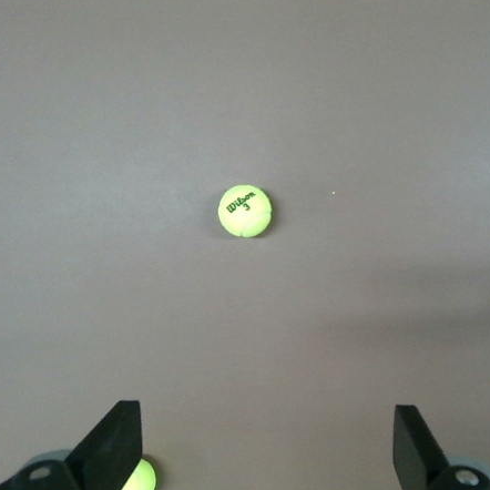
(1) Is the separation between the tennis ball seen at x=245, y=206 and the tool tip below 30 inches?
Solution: yes
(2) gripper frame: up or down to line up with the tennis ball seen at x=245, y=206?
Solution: up
